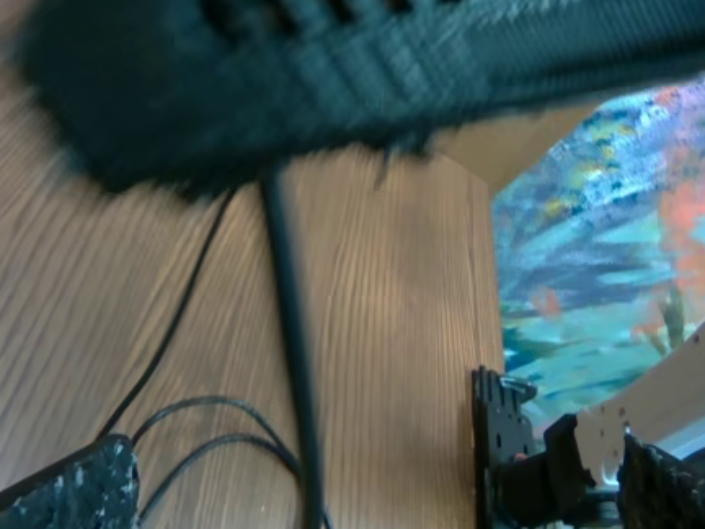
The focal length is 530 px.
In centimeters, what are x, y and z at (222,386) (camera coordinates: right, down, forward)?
(-11.0, 10.4, 45.7)

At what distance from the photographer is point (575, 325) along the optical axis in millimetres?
1215

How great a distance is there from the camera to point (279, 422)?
1.529 feet

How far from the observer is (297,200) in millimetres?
631

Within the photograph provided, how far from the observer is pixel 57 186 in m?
0.47

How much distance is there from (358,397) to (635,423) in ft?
0.85

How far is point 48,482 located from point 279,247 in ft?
1.66

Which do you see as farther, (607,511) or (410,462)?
(410,462)

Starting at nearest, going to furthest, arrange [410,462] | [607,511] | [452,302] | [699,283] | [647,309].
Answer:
[607,511] → [410,462] → [452,302] → [699,283] → [647,309]

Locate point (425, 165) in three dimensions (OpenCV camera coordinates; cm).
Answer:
(11.5, -15.4, 83.0)

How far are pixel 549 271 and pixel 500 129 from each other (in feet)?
1.28

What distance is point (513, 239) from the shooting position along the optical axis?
3.415 ft

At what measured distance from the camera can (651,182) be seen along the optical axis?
88.9cm

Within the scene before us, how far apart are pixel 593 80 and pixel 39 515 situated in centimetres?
8.4

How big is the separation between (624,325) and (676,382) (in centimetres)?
97.9

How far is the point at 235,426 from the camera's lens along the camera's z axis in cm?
44.2

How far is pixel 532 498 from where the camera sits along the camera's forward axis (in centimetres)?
46.2

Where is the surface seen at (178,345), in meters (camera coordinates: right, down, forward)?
(-0.146, 0.068, 0.454)

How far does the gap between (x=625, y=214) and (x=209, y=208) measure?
0.77 metres

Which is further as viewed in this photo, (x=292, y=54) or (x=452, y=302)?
(x=452, y=302)

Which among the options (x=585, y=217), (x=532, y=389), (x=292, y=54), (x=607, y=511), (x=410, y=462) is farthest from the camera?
(x=585, y=217)

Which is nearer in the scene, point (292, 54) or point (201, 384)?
point (292, 54)

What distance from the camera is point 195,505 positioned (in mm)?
393
